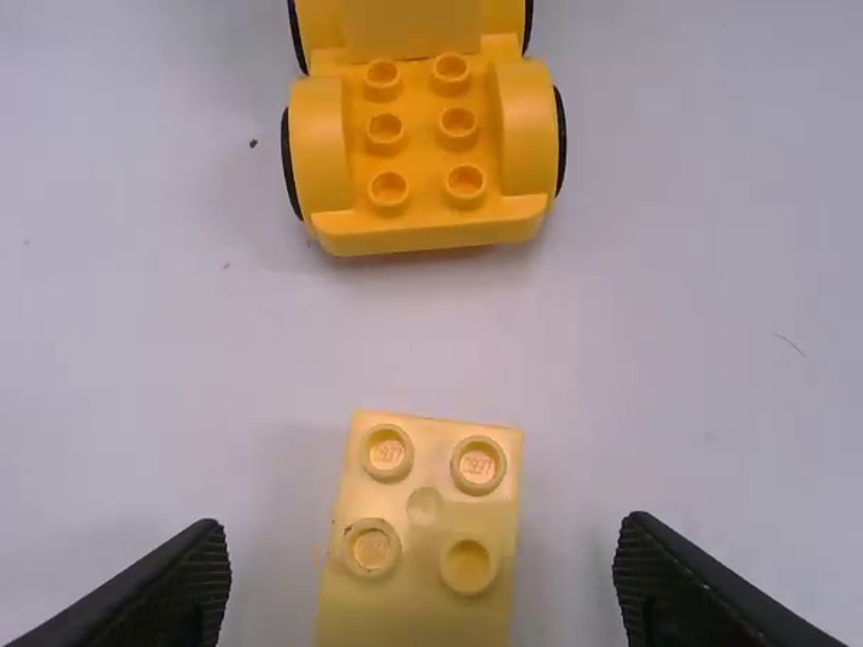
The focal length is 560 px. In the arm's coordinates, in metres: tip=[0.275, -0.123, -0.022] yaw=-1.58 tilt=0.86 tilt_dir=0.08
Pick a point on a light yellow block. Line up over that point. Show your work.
Light yellow block: pixel (423, 546)
Going straight down, the gripper lands at: (423, 546)
Offset right in the image ~ 0.000 m
Offset up in the image ~ 0.000 m
Image right, in the arm's axes = (cos(yaw), sin(yaw)) = (cos(-1.58), sin(-1.58)) = (-0.009, -1.000)
Image up, in the arm's axes = (-sin(yaw), cos(yaw)) = (1.000, -0.009)
Move = offset right * image right + offset up * image up = 0.000 * (-0.009, -1.000) + 0.000 * (1.000, -0.009) = (0.000, 0.000) m
Target = tip + move = (0.275, -0.123) + (0.000, 0.000) = (0.275, -0.123) m
Length of the move = sqrt(0.000**2 + 0.000**2) = 0.000 m
Already lined up (within 0.02 m)? 0.000 < 0.02, so yes
